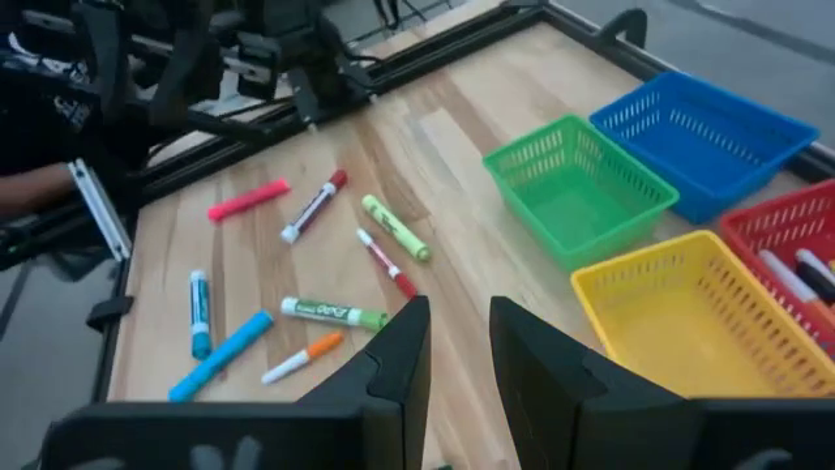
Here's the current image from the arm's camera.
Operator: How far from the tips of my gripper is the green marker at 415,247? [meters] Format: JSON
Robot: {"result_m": 0.336}
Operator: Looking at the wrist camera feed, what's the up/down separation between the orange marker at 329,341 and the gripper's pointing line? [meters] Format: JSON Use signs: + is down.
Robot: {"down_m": 0.182}
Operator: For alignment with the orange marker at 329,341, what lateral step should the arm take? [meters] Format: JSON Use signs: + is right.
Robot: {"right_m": -0.097}
